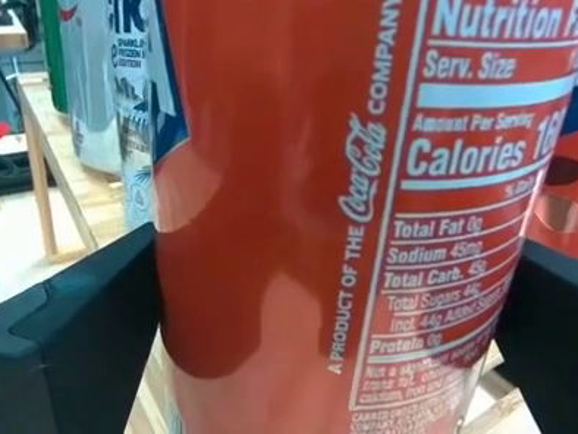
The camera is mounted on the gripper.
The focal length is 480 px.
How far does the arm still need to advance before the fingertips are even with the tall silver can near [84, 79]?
10.1 centimetres or so.
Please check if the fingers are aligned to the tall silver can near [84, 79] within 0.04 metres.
Nope.
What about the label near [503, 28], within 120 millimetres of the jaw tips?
Yep.
